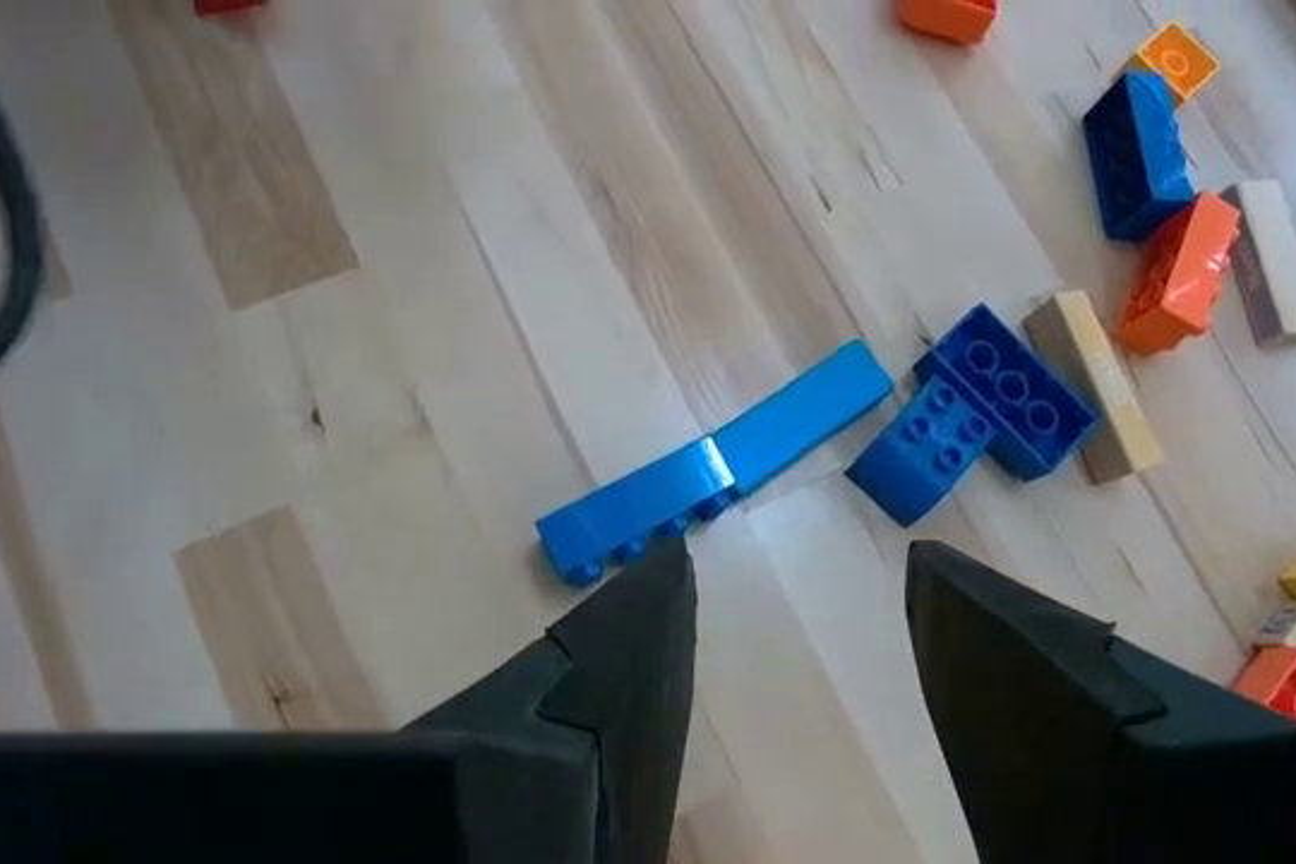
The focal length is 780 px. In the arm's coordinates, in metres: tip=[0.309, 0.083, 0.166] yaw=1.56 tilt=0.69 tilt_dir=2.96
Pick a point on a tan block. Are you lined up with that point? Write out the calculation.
Tan block: pixel (1119, 452)
Spot straight below the gripper: (694, 640)
Gap right in the image ≈ 0.160 m
Gap up in the image ≈ 0.071 m
Image right, in the arm's axes = (cos(yaw), sin(yaw)) = (cos(1.56), sin(1.56)) = (0.011, 1.000)
Image up, in the arm's axes = (-sin(yaw), cos(yaw)) = (-1.000, 0.011)
Move = gap right · image right + gap up · image up = 0.160 · (0.011, 1.000) + 0.071 · (-1.000, 0.011) = (-0.069, 0.161) m
Target = tip + move = (0.309, 0.083) + (-0.069, 0.161) = (0.240, 0.244) m
Distance to move = √((-0.069)² + 0.161²) = 0.175 m
Lined up (within 0.02 m)? 0.175 ≥ 0.02, so no
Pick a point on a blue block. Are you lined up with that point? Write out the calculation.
Blue block: pixel (1146, 193)
Spot straight below the gripper: (694, 640)
Gap right in the image ≈ 0.183 m
Gap up in the image ≈ 0.182 m
Image right, in the arm's axes = (cos(yaw), sin(yaw)) = (cos(1.56), sin(1.56)) = (0.011, 1.000)
Image up, in the arm's axes = (-sin(yaw), cos(yaw)) = (-1.000, 0.011)
Move = gap right · image right + gap up · image up = 0.183 · (0.011, 1.000) + 0.182 · (-1.000, 0.011) = (-0.180, 0.185) m
Target = tip + move = (0.309, 0.083) + (-0.180, 0.185) = (0.129, 0.268) m
Distance to move = √((-0.180)² + 0.185²) = 0.258 m
Lined up (within 0.02 m)? 0.258 ≥ 0.02, so no
